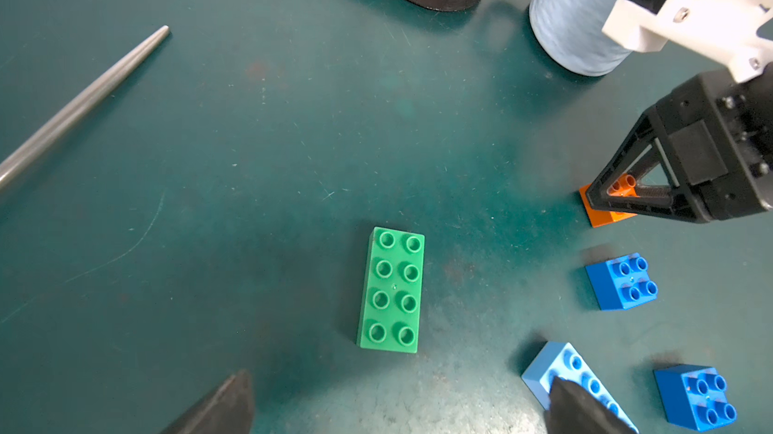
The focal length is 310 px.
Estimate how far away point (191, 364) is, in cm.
15.9
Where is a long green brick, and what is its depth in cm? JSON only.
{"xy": [393, 289], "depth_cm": 17.7}
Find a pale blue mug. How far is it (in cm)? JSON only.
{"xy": [572, 14], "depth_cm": 25.5}
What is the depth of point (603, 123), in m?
0.276
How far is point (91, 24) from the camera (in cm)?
19.8
